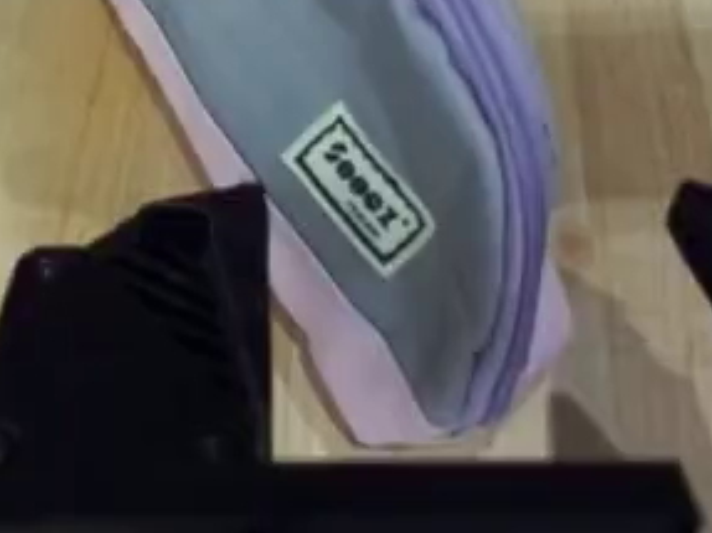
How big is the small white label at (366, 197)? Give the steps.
Physical size ≈ 3.9 cm
Endpoints: (307, 127), (413, 252)
Apparent size = √((413 - 307)² + (252 - 127)²) = 164 px
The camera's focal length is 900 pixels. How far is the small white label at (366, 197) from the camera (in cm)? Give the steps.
Depth = focal length × physical size / apparent size = 900 × 3.9 / 164 = 21.4 cm
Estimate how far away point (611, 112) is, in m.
0.297
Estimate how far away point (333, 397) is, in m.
0.230
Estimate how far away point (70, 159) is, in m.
0.272
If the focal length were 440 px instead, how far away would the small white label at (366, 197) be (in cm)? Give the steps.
Depth = focal length × physical size / apparent size = 440 × 3.9 / 164 = 10.5 cm
